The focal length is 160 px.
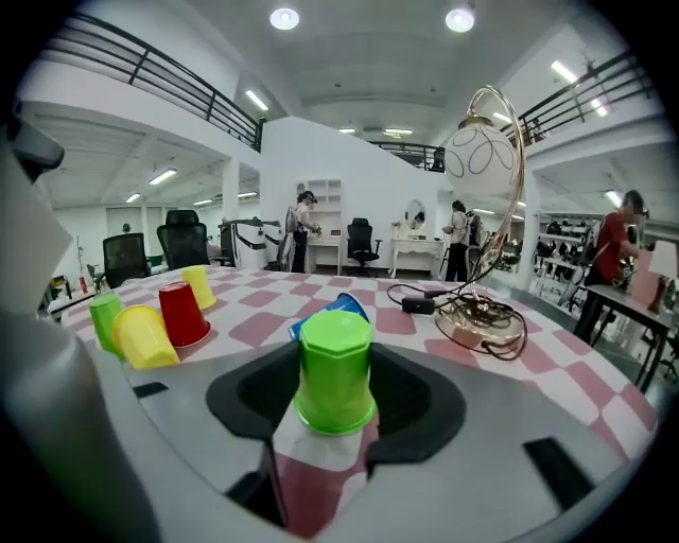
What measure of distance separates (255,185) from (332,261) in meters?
4.033

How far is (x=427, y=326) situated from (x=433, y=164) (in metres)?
5.858

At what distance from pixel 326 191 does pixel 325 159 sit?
2.440 feet

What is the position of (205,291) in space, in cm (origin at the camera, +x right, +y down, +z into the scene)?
(-26.2, 5.1, 26.8)

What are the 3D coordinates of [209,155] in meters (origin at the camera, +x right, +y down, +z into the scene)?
(-2.729, -2.397, 2.507)

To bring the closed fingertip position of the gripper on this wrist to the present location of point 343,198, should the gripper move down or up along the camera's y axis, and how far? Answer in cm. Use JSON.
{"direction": "up", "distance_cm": 141.8}

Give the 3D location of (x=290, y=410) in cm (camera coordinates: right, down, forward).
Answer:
(-3.7, 11.9, 10.2)

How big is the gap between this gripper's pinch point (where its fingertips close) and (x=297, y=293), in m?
0.278

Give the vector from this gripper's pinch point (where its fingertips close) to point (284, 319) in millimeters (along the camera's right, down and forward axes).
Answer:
(-78, 37, 146)

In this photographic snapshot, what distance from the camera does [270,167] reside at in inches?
126.62

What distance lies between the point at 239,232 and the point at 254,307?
2479 mm

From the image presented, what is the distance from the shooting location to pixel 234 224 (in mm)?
2236

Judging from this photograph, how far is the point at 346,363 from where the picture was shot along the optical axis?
70 millimetres

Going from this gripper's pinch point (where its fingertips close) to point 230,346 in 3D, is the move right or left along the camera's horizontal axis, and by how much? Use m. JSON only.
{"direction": "left", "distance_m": 0.131}

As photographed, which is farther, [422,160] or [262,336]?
[422,160]

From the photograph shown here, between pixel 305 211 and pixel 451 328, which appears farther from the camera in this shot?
pixel 305 211

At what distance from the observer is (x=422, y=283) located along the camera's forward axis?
44.5 centimetres

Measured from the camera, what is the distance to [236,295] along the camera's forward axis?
0.337m

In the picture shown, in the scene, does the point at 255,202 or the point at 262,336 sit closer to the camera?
the point at 262,336

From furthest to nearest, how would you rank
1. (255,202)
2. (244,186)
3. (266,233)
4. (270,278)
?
(255,202) > (244,186) > (266,233) > (270,278)

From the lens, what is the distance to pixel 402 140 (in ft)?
19.471

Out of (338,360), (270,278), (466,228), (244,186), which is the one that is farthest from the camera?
(244,186)

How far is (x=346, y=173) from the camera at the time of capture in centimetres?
301.0

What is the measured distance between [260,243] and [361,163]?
251.1 cm

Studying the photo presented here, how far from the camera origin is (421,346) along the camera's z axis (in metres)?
0.186

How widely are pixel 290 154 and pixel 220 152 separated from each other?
4.864ft

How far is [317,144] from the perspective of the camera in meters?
2.954
